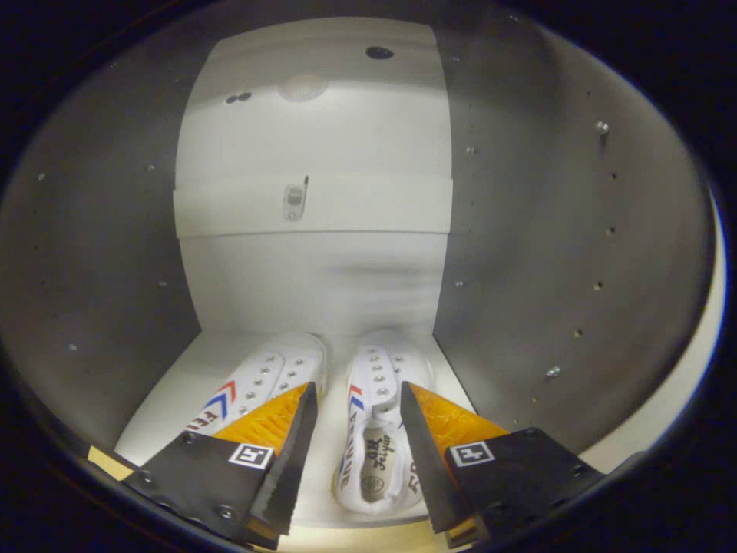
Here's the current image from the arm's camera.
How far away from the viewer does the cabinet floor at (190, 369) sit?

22.1 centimetres.

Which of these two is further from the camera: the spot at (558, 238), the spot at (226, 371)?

The spot at (226, 371).

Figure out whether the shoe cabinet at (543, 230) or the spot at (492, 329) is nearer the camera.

The shoe cabinet at (543, 230).

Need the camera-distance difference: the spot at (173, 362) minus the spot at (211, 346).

-4.8 centimetres.

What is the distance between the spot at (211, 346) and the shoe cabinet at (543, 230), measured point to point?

37.2 centimetres.

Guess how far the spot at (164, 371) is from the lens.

20.4 centimetres.

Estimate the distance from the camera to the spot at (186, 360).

23.5 centimetres.

